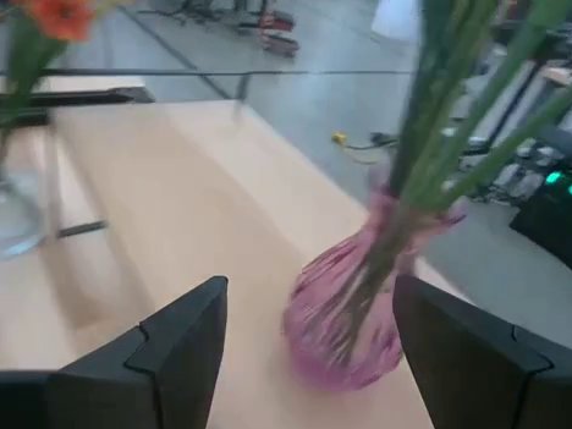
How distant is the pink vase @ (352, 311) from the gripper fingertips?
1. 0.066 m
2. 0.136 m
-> 1. 0.066 m
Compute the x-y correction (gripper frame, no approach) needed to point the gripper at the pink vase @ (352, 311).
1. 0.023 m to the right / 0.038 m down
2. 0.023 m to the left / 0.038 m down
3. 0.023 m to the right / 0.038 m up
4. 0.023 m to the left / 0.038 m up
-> 1. 0.023 m to the right / 0.038 m down
